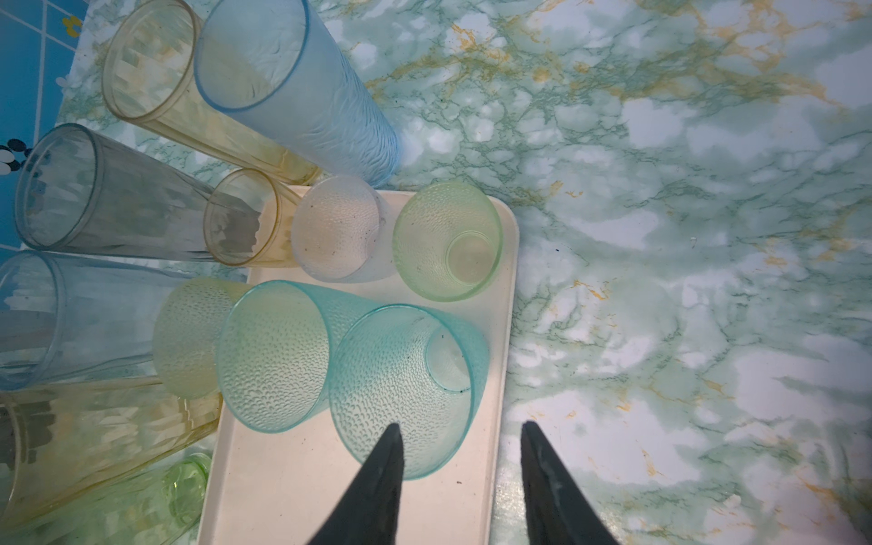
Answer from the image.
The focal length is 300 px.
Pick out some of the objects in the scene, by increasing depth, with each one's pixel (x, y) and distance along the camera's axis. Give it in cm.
1. teal plastic cup: [276, 344], 17.4 cm
2. clear plastic cup: [188, 326], 21.3 cm
3. clear plastic cup: [342, 229], 21.5 cm
4. clear plastic cup: [148, 82], 22.1 cm
5. blue plastic cup: [274, 67], 23.0 cm
6. clear plastic cup: [248, 218], 27.9 cm
7. white plastic tray: [264, 489], 29.0 cm

